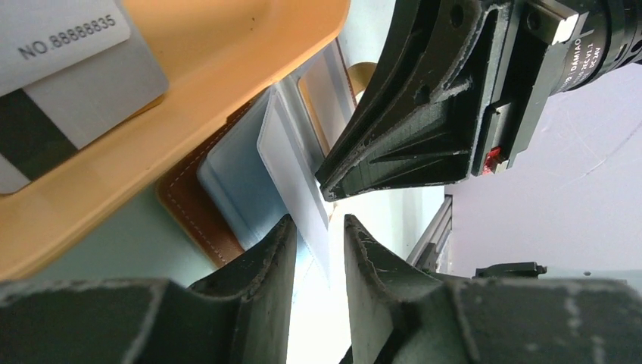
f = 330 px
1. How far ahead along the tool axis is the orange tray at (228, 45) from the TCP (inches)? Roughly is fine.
2 in.
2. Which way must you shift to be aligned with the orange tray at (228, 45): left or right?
Left.
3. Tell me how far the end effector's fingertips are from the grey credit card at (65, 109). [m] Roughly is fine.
0.10 m.
